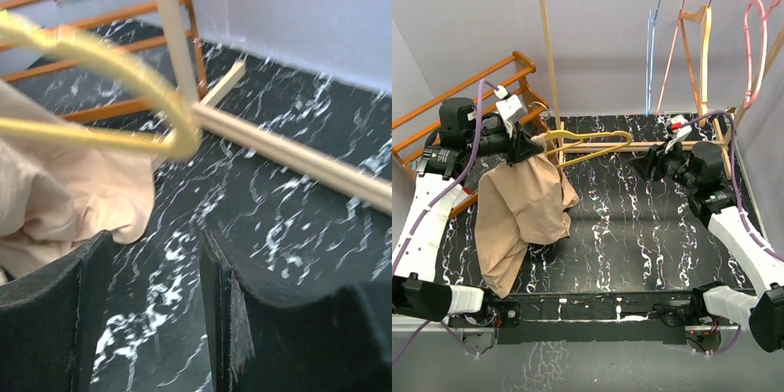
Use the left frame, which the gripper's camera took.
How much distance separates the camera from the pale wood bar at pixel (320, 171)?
42.6cm

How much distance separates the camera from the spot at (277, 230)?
42.0cm

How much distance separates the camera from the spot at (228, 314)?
10.0cm

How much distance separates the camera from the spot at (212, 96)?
53.1cm

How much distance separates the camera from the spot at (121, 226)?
41.9cm

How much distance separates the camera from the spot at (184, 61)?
43.2cm

